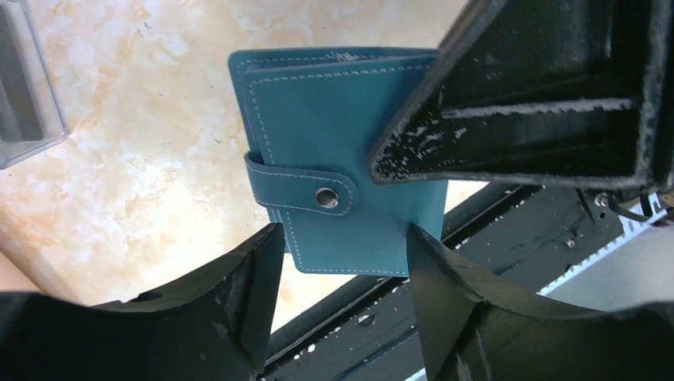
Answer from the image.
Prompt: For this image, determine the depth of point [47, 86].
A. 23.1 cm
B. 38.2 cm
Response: A.

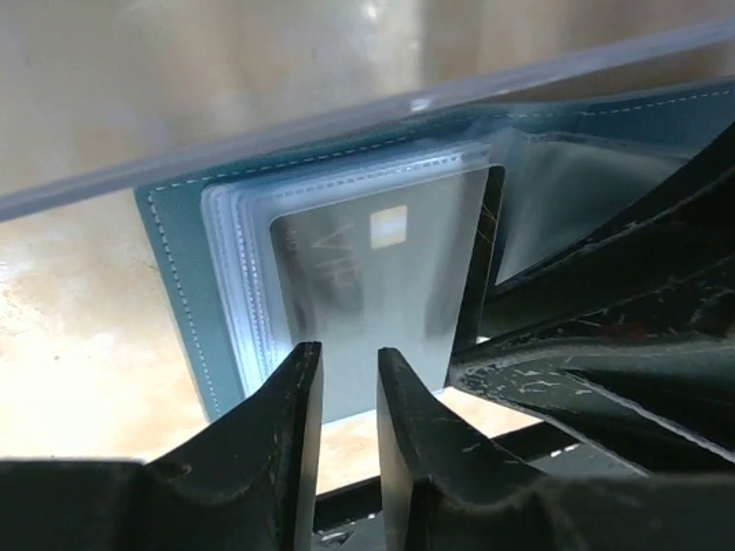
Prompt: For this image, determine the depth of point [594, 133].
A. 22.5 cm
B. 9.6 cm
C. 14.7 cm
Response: C.

